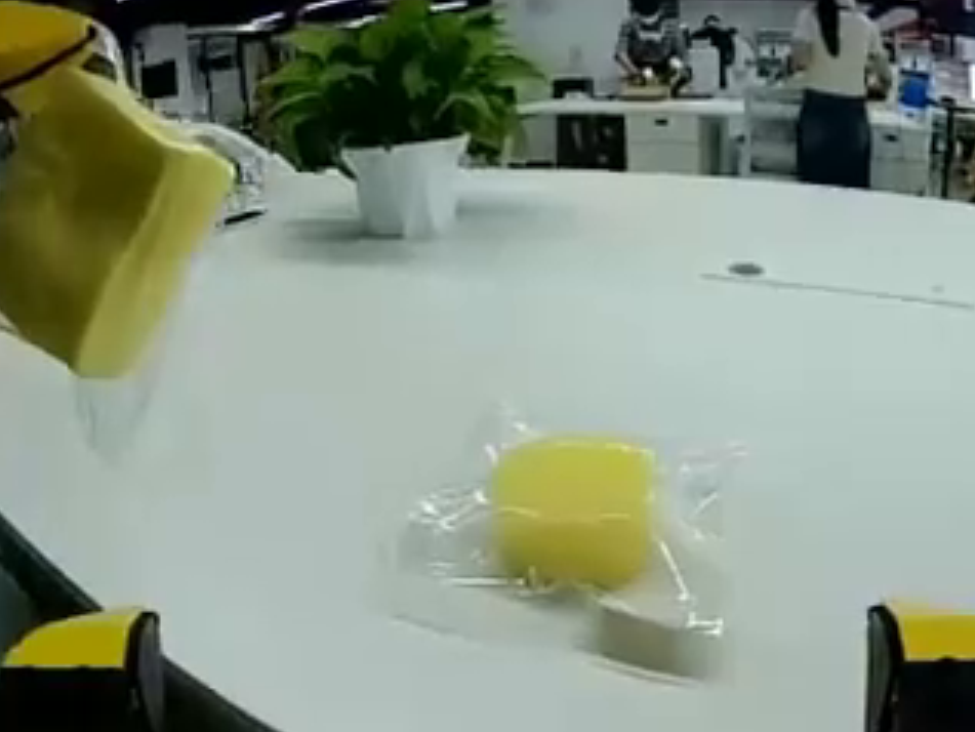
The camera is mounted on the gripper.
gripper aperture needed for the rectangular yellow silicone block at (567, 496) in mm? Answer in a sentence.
The rectangular yellow silicone block at (567, 496) has a width of 68 mm.
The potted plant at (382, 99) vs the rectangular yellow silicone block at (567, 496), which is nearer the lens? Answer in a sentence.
Looking at the potted plant at (382, 99) and the rectangular yellow silicone block at (567, 496), the camera sits closer to the rectangular yellow silicone block.
